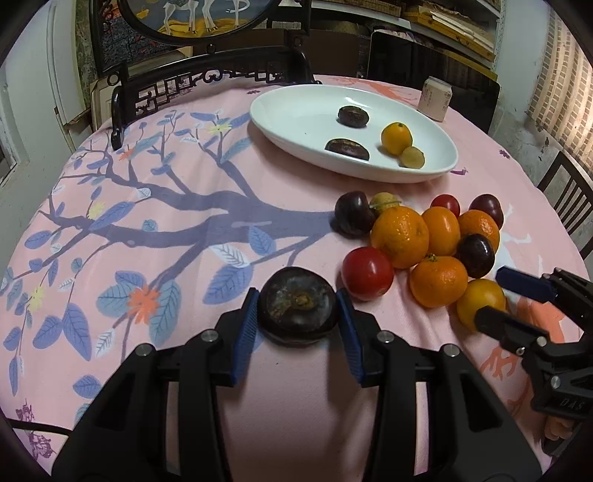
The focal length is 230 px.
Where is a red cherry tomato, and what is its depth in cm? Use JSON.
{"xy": [366, 274], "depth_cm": 11.8}
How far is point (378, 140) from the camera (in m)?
0.251
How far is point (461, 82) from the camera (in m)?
1.163
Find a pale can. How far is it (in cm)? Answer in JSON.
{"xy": [434, 98], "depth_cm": 33.8}
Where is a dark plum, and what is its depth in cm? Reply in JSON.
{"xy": [476, 255], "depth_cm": 11.1}
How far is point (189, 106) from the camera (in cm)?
31.4
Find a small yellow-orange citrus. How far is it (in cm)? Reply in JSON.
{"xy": [396, 138], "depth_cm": 20.7}
